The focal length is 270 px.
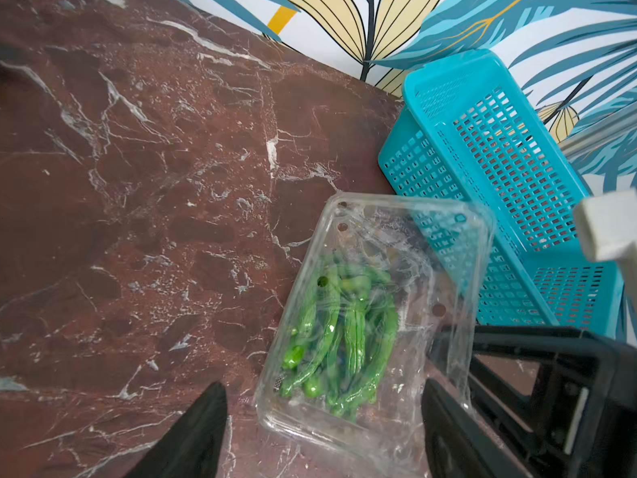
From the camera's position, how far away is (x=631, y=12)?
372 millimetres

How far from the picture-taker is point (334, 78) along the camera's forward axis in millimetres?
389

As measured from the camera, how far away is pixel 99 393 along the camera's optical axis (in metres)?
0.19

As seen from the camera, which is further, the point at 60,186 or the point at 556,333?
the point at 60,186

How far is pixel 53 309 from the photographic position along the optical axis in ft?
0.62

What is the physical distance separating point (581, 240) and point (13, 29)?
0.44 m

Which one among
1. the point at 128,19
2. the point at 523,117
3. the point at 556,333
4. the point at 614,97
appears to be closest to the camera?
the point at 556,333

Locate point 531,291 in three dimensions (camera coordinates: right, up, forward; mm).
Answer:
(211, -49, 266)

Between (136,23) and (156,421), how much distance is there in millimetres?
347

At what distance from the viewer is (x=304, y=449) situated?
231 mm

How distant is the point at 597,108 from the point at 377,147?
514 millimetres

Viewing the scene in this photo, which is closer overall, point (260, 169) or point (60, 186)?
point (60, 186)

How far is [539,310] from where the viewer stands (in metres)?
0.27

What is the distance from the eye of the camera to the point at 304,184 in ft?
1.02

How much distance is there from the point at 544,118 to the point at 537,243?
0.28 metres

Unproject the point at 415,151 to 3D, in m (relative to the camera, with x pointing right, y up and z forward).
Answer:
(0.108, 0.092, 0.301)

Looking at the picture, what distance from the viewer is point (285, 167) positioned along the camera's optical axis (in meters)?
0.31

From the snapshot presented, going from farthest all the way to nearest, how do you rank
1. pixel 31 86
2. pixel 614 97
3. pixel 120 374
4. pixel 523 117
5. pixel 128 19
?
pixel 614 97 > pixel 523 117 > pixel 128 19 > pixel 31 86 > pixel 120 374

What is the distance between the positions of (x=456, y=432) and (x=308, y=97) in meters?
0.36

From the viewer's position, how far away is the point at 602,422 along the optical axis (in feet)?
0.36

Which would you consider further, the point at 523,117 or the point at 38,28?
the point at 523,117

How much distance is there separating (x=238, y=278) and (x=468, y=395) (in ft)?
0.63

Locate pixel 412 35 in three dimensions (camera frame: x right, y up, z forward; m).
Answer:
(0.134, 0.271, 0.383)
